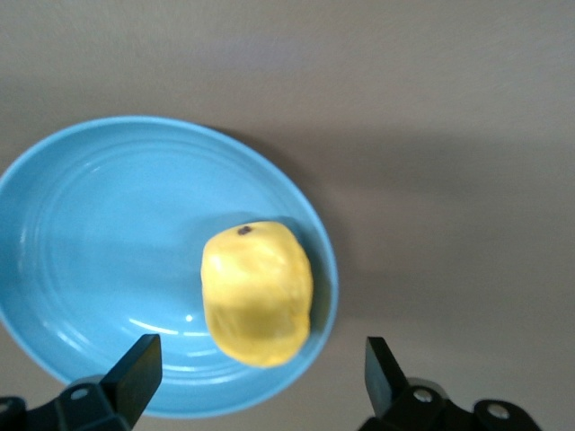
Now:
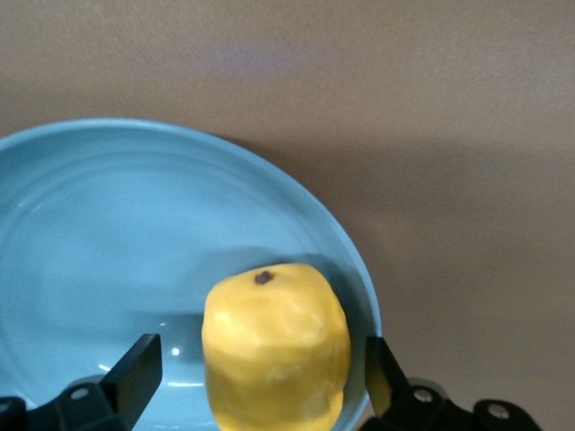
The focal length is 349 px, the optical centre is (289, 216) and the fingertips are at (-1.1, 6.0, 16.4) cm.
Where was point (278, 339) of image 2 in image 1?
[253, 272]
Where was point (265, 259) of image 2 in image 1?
[249, 219]
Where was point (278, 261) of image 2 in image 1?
[258, 220]
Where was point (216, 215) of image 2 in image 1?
[212, 187]
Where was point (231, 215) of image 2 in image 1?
[223, 187]
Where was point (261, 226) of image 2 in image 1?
[246, 195]
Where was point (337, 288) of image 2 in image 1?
[304, 242]
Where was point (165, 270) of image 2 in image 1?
[174, 231]
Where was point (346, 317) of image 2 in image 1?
[311, 264]
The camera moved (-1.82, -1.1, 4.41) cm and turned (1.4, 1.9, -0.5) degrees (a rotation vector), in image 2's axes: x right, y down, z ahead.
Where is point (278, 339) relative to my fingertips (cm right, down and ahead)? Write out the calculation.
Match in image 1: (253, 272)
Lens distortion: small
Without the rotation = (253, 272) rotated by (-1.4, -1.9, 0.5) degrees = (241, 281)
Shift in y = 281 - 339 = -58 px
Pixels from centre = 281 - 216 = 65 px
Depth = (focal length · move down - pixels from centre · move ahead) / shift = (349 · (-1.1) - 65 · 4.41) / (-58) = (-383.9 - 286.65) / (-58) = -670.55 / (-58) = 11.6 cm
Right of the camera = (x - centre x) · depth / focal length = (278 - 289) · 11.6 / 349 = -0.4 cm
Down from the camera = (y - centre y) · depth / focal length = (339 - 216) · 11.6 / 349 = 4.1 cm
Offset = (right, down, depth) - fingertips = (-0.4, 4.1, 11.6) - (-1.1, 6.0, 16.4) = (0.7, -1.9, -4.8) cm
Would closing now pinch that exact spot? no
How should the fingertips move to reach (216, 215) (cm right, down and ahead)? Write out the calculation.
Match in image 1: (212, 187)
Lens distortion: small
Without the rotation = (212, 187) rotated by (-1.4, -1.9, 0.5) degrees = (200, 195)
Shift in y = 195 - 215 = -20 px
Pixels from centre = 195 - 216 = -21 px
Depth = (focal length · move down - pixels from centre · move ahead) / shift = (349 · (-1.1) - (-21) · 4.41) / (-20) = (-383.9 - (-92.61)) / (-20) = -291.29 / (-20) = 14.6 cm
Right of the camera = (x - centre x) · depth / focal length = (216 - 289) · 14.6 / 349 = -3.1 cm
Down from the camera = (y - centre y) · depth / focal length = (215 - 216) · 14.6 / 349 = 0.0 cm
Offset = (right, down, depth) - fingertips = (-3.1, 0.0, 14.6) - (-1.1, 6.0, 16.4) = (-2.0, -6.0, -1.8) cm
Would closing now pinch that exact spot? no
